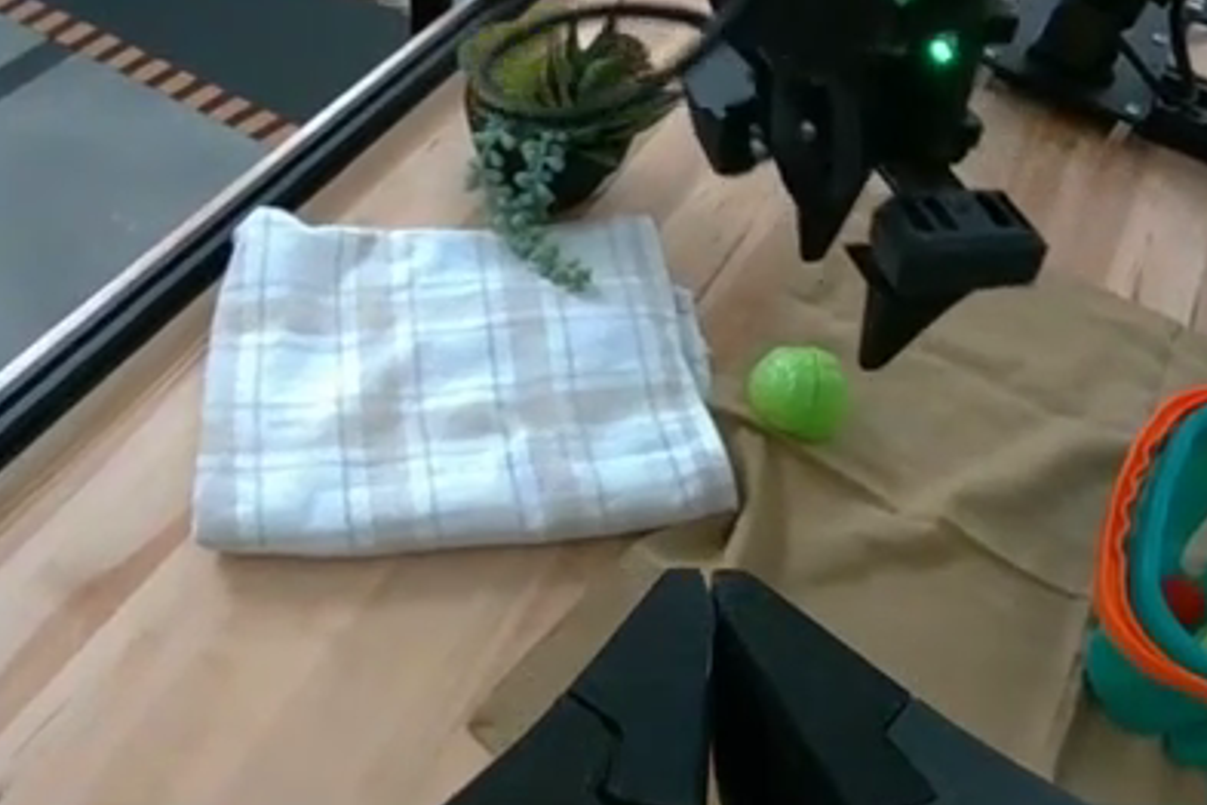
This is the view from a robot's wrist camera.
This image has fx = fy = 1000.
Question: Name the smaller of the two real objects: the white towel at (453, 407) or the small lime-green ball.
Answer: small lime-green ball

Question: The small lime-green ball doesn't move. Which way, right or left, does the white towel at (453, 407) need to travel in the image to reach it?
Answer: right

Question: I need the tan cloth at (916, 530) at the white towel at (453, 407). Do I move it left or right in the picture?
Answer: left

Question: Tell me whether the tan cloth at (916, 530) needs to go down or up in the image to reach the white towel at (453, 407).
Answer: up

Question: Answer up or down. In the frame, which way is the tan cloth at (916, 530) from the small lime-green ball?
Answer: down

